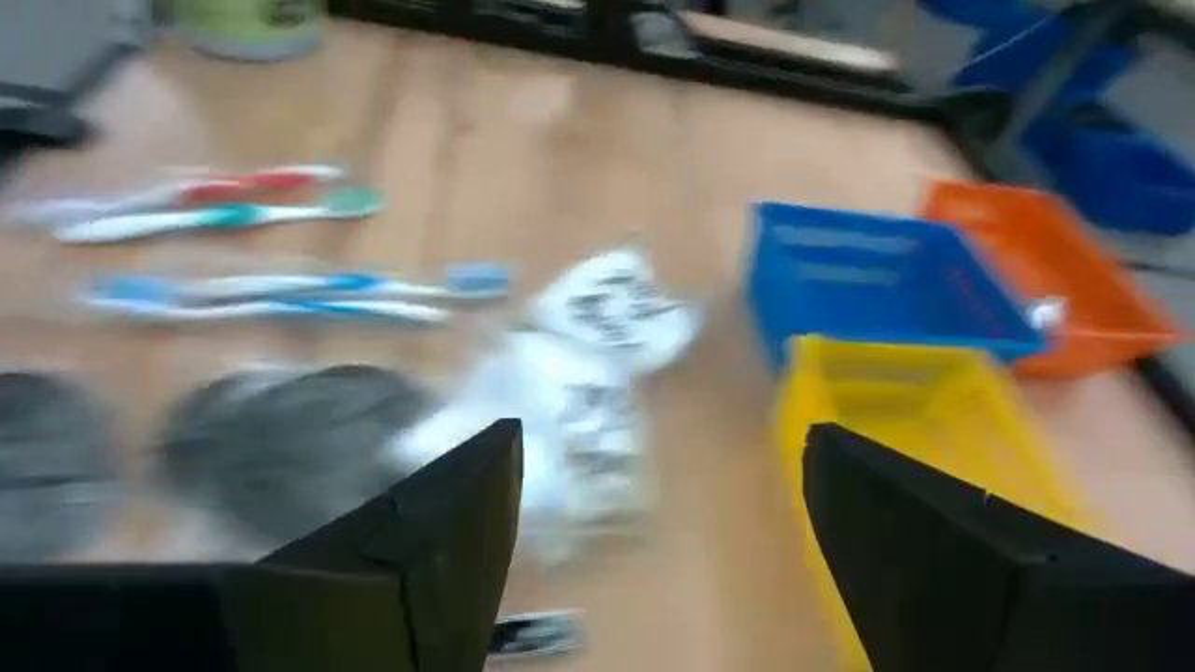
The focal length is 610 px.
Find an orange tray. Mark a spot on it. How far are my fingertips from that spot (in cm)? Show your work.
Where the fingertips would meet: pixel (659, 441), depth ~ 10.9 cm
Orange tray: pixel (1018, 221), depth ~ 46.7 cm
Forward = object depth - fingertip depth = 46.7 - 10.9 = 35.8 cm
Right of the fingertips ~ 31.6 cm
Down from the fingertips ~ -11.0 cm
Total distance = sqrt(forward**2 + right**2 + down**2) = sqrt(35.8**2 + 31.6**2 + (-11.0)**2) = 49.0 cm
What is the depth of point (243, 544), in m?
0.232
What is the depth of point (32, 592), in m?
0.035
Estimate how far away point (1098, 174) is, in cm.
246.7
